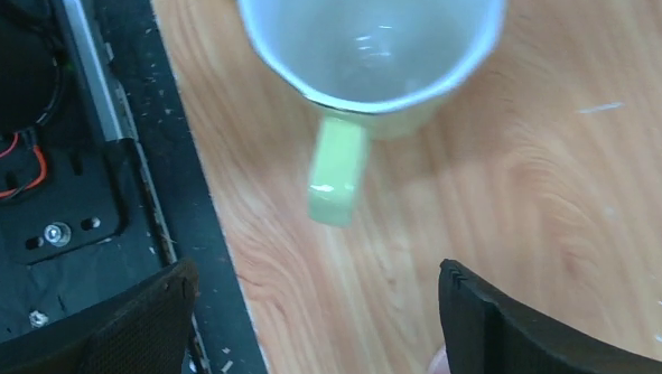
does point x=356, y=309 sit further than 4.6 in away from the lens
yes

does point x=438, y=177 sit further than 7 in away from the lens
yes

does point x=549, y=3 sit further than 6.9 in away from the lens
yes

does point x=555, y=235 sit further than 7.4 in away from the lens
yes

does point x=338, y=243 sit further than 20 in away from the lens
no

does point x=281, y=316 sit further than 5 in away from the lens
yes

